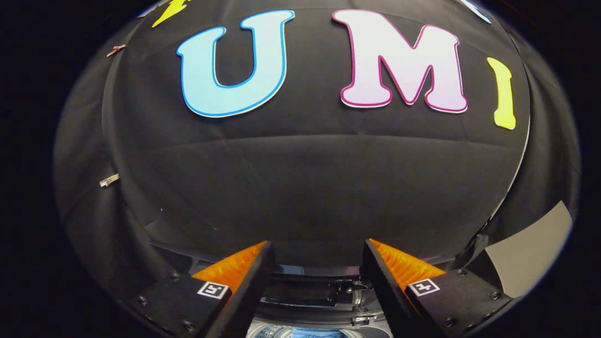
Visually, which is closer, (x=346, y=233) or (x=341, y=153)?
(x=341, y=153)

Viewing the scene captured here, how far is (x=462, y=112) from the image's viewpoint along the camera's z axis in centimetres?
32.6

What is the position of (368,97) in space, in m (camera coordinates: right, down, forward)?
(0.147, -0.187, 0.360)

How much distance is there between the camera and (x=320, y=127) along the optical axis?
0.399 m

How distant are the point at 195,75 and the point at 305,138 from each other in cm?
36.6

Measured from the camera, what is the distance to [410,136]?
380 mm

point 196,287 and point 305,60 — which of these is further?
point 305,60

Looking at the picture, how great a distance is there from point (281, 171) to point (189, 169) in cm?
28.5

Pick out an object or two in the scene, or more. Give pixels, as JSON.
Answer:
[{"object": "washing machine", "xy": [315, 323]}, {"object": "raised lid", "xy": [315, 295]}]

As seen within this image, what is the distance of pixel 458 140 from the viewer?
1.180ft

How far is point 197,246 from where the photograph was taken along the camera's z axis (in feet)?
2.088

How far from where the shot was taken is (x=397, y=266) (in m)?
0.090

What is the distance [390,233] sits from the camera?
499 mm

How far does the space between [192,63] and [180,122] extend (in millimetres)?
192

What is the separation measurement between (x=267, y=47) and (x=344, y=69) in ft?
0.625

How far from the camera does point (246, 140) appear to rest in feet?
1.388

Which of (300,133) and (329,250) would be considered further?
(329,250)

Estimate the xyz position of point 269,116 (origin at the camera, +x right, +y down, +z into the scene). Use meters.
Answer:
(-0.074, -0.138, 0.397)
